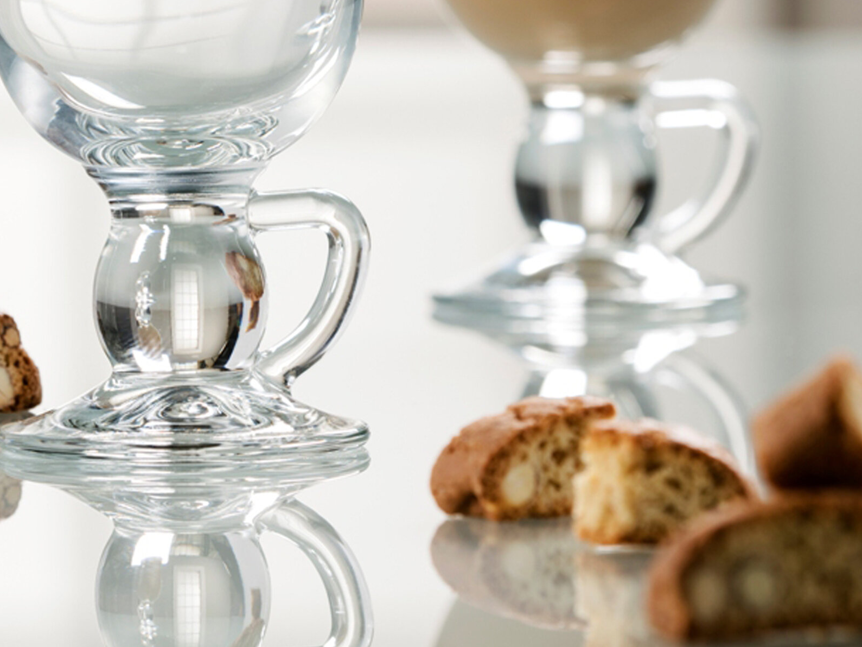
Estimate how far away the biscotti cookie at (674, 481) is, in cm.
79.7
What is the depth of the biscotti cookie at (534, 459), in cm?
82.9
